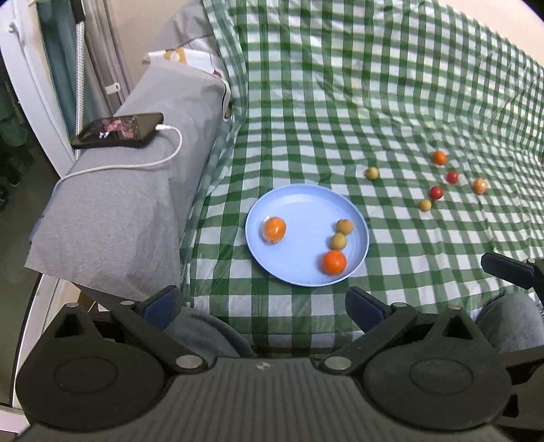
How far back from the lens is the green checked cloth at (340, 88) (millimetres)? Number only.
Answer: 611
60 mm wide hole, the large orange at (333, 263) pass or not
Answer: Yes
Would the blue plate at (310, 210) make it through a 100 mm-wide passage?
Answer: No
